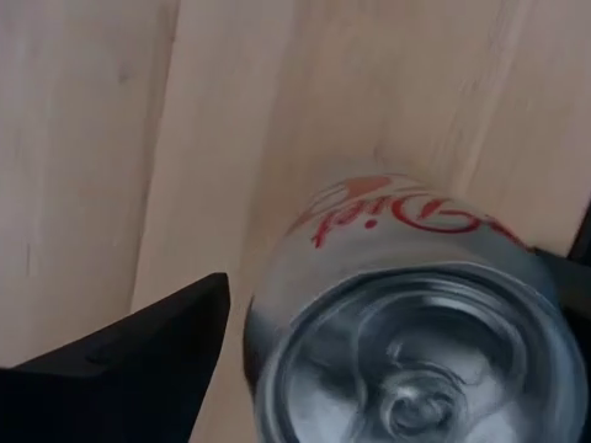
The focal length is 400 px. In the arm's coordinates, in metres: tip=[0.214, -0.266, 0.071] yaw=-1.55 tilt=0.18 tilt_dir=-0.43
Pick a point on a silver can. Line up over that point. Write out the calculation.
Silver can: pixel (410, 346)
Spot straight below the gripper: (378, 295)
Offset right in the image ≈ 0.001 m
Offset up in the image ≈ 0.003 m
Image right, in the arm's axes = (cos(yaw), sin(yaw)) = (cos(-1.55), sin(-1.55)) = (0.021, -1.000)
Image up, in the arm's axes = (-sin(yaw), cos(yaw)) = (1.000, 0.021)
Move = offset right * image right + offset up * image up = 0.001 * (0.021, -1.000) + 0.003 * (1.000, 0.021) = (0.003, -0.001) m
Target = tip + move = (0.214, -0.266) + (0.003, -0.001) = (0.217, -0.267) m
Distance to move = sqrt(0.003^2 + (-0.001)^2) = 0.003 m
Lined up to begin with (within 0.02 m)? 0.003 < 0.02, so yes
